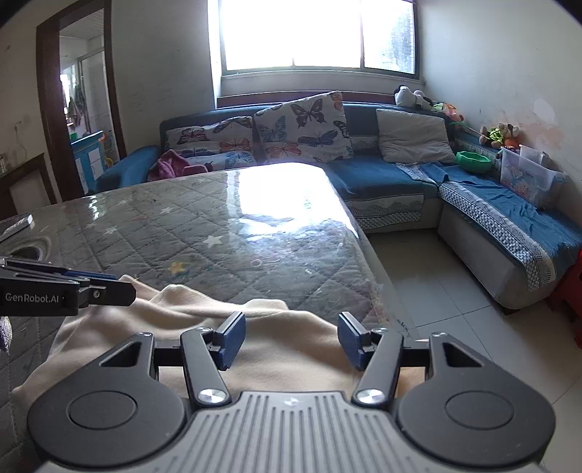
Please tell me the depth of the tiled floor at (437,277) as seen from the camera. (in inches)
roughly 48 in
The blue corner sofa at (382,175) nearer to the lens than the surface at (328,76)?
yes
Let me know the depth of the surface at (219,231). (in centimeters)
roughly 33 cm
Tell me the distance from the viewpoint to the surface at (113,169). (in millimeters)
roughly 1184 mm
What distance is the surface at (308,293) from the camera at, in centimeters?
roughly 23 cm
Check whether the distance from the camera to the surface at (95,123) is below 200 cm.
no
